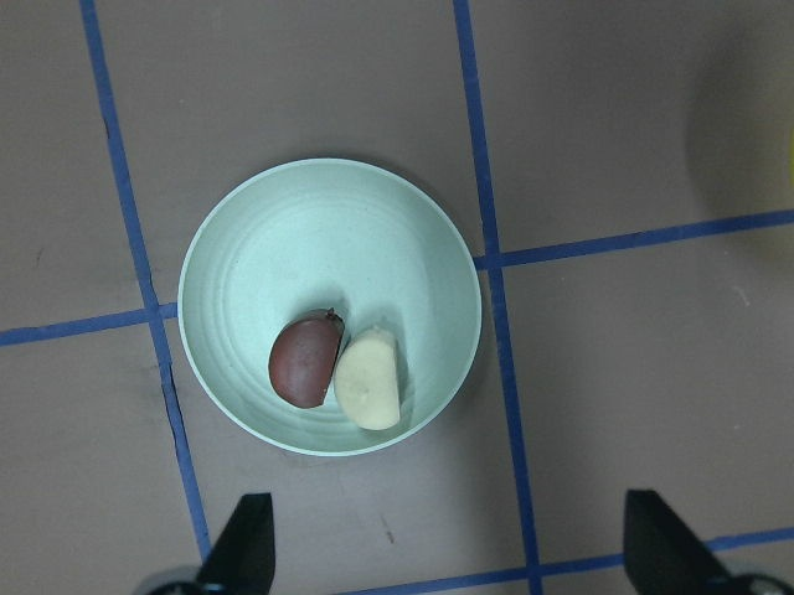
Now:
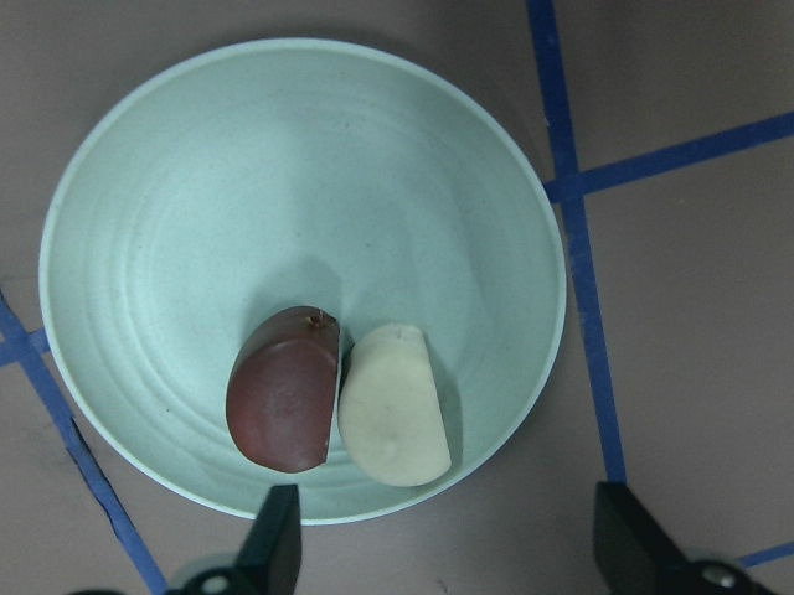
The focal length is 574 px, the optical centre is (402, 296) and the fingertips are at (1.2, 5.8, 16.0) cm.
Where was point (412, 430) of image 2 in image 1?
[377, 388]
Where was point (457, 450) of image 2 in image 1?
[407, 418]
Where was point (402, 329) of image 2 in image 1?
[382, 331]
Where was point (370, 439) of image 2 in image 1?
[351, 390]
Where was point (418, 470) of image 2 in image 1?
[379, 418]
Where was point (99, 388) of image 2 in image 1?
[197, 342]
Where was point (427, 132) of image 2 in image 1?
[410, 217]
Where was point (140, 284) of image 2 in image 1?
[232, 284]
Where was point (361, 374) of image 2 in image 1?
[352, 349]
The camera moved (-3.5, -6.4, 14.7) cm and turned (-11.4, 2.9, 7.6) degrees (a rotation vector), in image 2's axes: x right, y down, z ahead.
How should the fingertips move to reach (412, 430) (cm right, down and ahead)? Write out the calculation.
In image 1: (377, 388)
Lens distortion: small
Without the rotation = (377, 388) rotated by (11.4, -2.9, -7.6) degrees = (353, 278)
Disparity in y = 278 − 430 = -152 px
Pixels from centre = 278 − 296 = -18 px
Depth = (focal length × move down − pixels from centre × move ahead) / disparity = (574 × (-6.4) − (-18) × 14.7) / (-152) = (-3673.6 − (-264.6)) / (-152) = -3409 / (-152) = 22.4 cm
Right of the camera = (x − centre x) × depth / focal length = (412 − 402) × 22.4 / 574 = 0.4 cm
Down from the camera = (y − centre y) × depth / focal length = (430 − 296) × 22.4 / 574 = 5.2 cm
From the fingertips = (right, down, depth) − fingertips = (0.4, 5.2, 22.4) − (1.2, 5.8, 16.0) = (-0.8, -0.6, 6.4) cm
Between the fingers? no
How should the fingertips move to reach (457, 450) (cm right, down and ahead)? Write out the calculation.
In image 1: (407, 418)
Lens distortion: small
Without the rotation = (407, 418) rotated by (11.4, -2.9, -7.6) degrees = (386, 303)
Disparity in y = 303 − 450 = -147 px
Pixels from centre = 303 − 296 = 7 px
Depth = (focal length × move down − pixels from centre × move ahead) / disparity = (574 × (-6.4) − 7 × 14.7) / (-147) = (-3673.6 − 102.9) / (-147) = -3776.5 / (-147) = 25.7 cm
Right of the camera = (x − centre x) × depth / focal length = (457 − 402) × 25.7 / 574 = 2.5 cm
Down from the camera = (y − centre y) × depth / focal length = (450 − 296) × 25.7 / 574 = 6.9 cm
From the fingertips = (right, down, depth) − fingertips = (2.5, 6.9, 25.7) − (1.2, 5.8, 16.0) = (1.3, 1.1, 9.7) cm
Between the fingers? no
